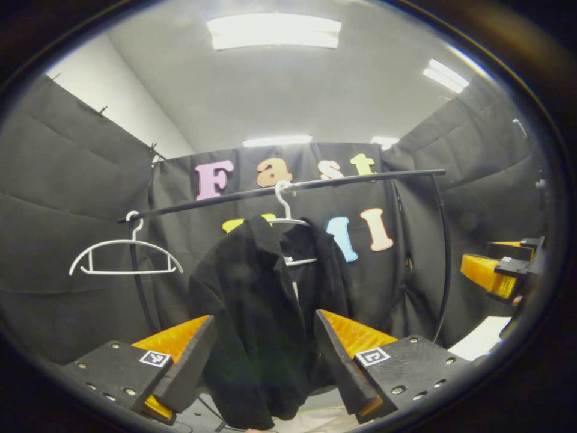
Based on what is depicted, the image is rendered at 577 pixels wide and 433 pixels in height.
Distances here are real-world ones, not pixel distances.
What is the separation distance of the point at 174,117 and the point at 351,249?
9.889ft

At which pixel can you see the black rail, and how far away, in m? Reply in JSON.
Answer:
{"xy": [359, 178], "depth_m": 0.458}

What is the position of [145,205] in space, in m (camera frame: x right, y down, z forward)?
(-1.000, -0.091, 1.076)

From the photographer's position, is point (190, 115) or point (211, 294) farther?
point (190, 115)

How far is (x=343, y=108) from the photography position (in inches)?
92.99

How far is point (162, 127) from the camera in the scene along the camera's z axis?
1906 mm

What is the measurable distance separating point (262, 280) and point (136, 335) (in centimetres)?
98.8

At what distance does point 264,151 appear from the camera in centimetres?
142.0

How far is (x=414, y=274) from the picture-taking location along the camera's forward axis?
3.399 feet

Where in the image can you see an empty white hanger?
(124, 258)

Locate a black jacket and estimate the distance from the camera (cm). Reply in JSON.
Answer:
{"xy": [251, 283], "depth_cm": 30.6}

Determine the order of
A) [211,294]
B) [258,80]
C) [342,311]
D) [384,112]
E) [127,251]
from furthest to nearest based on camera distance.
[384,112] > [258,80] > [127,251] > [342,311] > [211,294]

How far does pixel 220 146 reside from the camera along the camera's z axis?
300.6cm

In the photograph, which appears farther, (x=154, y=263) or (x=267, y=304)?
(x=154, y=263)

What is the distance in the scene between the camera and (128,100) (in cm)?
114.8

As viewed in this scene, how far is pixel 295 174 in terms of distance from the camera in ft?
4.614

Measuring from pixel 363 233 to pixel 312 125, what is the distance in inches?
92.05

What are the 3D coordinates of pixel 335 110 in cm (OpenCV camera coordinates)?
(76.3, -178.8, 241.3)

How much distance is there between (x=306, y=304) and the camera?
1.381 ft

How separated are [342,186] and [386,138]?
243.1 cm
